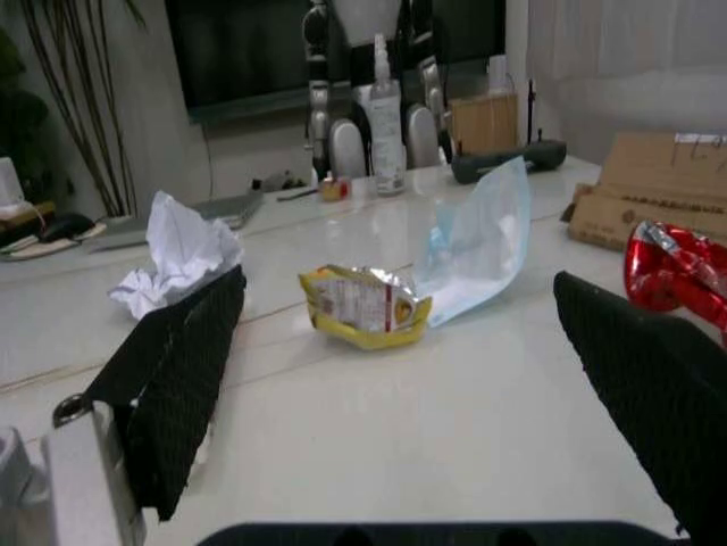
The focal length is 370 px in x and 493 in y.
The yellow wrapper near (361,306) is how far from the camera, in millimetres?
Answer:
Depth: 295 millimetres.
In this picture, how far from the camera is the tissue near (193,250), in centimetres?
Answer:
I'd estimate 47.0 centimetres.
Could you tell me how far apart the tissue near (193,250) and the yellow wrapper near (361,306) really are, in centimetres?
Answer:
Best guess: 28.0 centimetres.
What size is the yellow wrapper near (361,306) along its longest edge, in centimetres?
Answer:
Maybe 10.0 centimetres.
